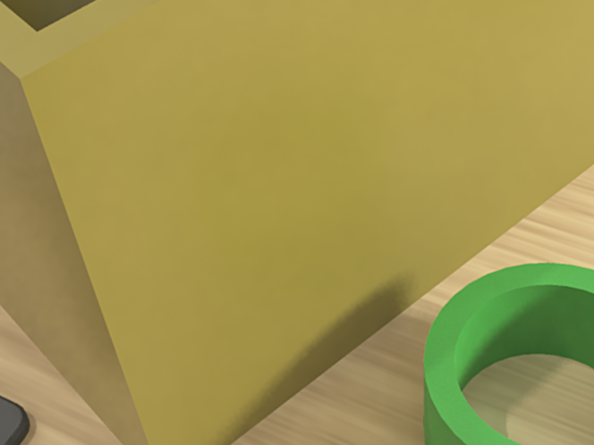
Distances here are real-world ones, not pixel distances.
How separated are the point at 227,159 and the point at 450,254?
0.172 meters

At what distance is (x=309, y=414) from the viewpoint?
46.5cm

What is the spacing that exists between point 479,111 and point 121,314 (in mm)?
172

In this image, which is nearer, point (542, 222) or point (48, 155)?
point (48, 155)

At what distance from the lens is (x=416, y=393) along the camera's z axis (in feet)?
1.532

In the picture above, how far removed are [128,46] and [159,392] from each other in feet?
0.492

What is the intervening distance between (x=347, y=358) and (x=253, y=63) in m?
0.183

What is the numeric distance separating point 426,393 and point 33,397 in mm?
176

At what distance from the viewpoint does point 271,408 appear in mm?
464

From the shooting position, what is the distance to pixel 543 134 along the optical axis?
0.493 metres

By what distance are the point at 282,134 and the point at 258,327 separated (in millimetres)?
90

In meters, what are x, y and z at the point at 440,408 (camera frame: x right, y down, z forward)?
(0.053, 0.069, 0.405)

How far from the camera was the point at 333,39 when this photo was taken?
1.173 ft

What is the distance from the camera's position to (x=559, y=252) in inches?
20.15

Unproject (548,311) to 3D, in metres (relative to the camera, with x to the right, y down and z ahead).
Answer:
(0.103, 0.037, 0.452)

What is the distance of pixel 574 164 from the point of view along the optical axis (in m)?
0.533

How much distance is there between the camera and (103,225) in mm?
333

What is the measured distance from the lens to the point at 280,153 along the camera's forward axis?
0.372 meters

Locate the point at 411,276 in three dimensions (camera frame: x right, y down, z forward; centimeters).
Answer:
(5.0, 2.4, 48.3)
